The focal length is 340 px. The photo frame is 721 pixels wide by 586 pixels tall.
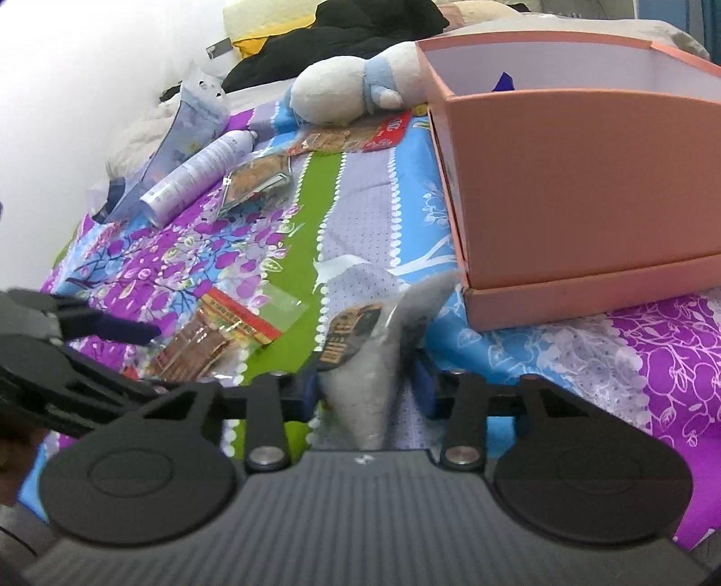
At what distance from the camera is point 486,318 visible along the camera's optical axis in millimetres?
158

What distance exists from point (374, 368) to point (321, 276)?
0.129 meters

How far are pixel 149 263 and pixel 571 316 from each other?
38.8 centimetres

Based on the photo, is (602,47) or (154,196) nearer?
(602,47)

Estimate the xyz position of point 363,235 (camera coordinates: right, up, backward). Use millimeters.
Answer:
(-2, 33, -258)

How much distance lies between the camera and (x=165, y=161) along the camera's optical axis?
0.412 m

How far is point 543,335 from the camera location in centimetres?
15.0

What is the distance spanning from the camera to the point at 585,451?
49mm

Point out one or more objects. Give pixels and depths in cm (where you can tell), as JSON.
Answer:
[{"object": "clear snack pouch", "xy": [365, 361]}, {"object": "pink box", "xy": [577, 189], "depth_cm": 10.7}, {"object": "red-edged packet", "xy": [216, 338], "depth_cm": 20.9}]

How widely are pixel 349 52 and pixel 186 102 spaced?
16.41 inches

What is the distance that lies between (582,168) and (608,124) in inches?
0.81

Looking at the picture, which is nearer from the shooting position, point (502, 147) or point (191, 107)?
point (502, 147)

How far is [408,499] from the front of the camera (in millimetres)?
45

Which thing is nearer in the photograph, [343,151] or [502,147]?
[502,147]

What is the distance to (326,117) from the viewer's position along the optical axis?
1.445 ft

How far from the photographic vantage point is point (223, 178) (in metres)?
0.467

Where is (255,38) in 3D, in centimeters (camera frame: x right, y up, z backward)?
(-59.5, 129.1, -138.8)

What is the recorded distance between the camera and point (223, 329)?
0.215 metres
